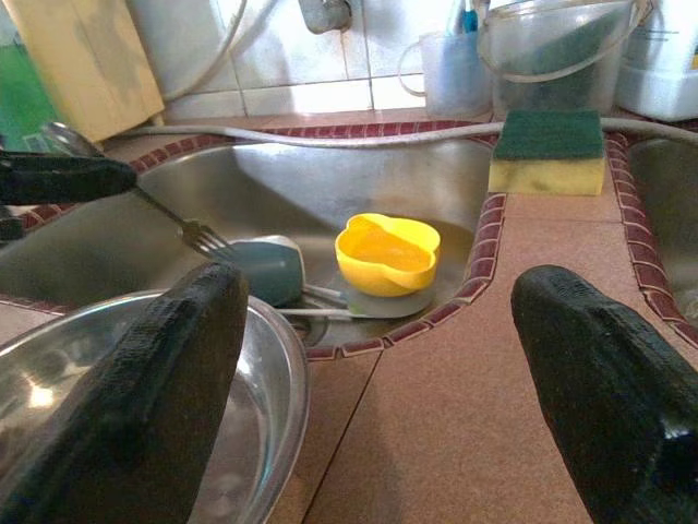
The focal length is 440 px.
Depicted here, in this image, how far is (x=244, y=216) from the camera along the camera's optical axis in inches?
23.29

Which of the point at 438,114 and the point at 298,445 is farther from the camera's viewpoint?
the point at 438,114

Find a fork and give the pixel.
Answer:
[180, 223]

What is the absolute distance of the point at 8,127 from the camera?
424 millimetres

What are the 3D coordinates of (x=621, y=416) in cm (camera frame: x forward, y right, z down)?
(6.4, 4.0, 2.4)

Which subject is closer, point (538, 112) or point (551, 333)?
point (551, 333)

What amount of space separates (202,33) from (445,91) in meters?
0.355

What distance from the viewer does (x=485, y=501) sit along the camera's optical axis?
130 millimetres

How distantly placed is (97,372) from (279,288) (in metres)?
0.415

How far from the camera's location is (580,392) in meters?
0.075

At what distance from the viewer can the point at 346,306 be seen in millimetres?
483

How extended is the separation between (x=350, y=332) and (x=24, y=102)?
393 millimetres

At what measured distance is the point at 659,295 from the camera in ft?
0.635

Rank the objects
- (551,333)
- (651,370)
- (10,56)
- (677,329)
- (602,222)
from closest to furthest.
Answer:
(651,370) < (551,333) < (677,329) < (602,222) < (10,56)

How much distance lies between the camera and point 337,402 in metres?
0.170

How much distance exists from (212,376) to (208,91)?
2.112 ft

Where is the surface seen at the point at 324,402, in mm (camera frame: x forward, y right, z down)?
(171, -10, 57)

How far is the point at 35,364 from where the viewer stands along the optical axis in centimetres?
18.8
